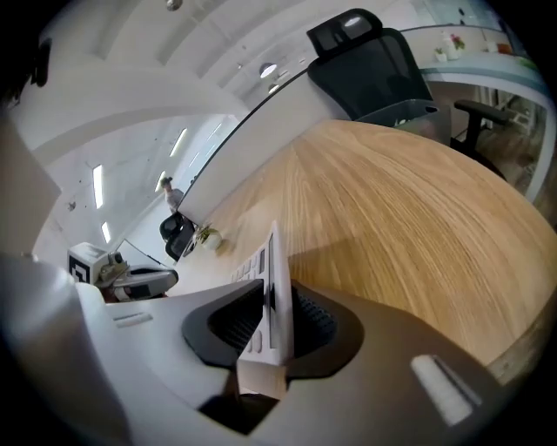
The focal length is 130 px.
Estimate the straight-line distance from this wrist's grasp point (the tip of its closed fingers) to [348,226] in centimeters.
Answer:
9.8

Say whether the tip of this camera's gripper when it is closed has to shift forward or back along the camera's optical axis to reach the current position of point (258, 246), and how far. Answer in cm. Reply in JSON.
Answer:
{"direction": "forward", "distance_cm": 12.3}

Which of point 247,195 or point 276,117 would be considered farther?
point 276,117

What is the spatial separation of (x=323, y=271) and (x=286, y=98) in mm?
748

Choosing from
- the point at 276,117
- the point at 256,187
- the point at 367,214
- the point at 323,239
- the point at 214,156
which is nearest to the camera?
the point at 367,214

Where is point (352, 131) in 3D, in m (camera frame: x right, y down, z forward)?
(0.181, -0.210, 0.260)

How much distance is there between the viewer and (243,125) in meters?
0.600

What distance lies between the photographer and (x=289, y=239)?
0.186 meters

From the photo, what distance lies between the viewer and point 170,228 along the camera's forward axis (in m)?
1.006

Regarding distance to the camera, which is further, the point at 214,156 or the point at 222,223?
the point at 214,156

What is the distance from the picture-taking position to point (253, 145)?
66.8 centimetres

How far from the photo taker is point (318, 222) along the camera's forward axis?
0.168 meters

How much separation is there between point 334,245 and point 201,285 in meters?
0.338

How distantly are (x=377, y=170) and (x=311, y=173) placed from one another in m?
0.138

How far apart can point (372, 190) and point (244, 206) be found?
15.25 inches

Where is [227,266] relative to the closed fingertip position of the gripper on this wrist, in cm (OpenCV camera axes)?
(-10.1, 4.9, 15.4)

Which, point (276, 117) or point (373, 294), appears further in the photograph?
point (276, 117)

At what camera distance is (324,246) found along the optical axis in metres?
0.139

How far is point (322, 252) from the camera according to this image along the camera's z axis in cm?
13.6

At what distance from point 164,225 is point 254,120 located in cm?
114.7

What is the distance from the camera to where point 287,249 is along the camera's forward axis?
175 mm

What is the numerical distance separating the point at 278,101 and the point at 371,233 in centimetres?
72.3

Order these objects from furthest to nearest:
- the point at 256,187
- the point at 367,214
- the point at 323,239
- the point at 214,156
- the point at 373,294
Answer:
the point at 214,156 → the point at 256,187 → the point at 323,239 → the point at 367,214 → the point at 373,294

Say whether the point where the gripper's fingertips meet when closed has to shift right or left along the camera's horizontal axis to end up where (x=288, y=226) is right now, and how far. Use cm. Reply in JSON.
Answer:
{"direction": "right", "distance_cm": 2.3}

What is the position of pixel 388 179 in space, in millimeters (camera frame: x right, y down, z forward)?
(132, -46, 127)

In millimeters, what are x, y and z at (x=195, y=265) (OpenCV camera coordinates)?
(-312, 176, 432)

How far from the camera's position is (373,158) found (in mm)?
163
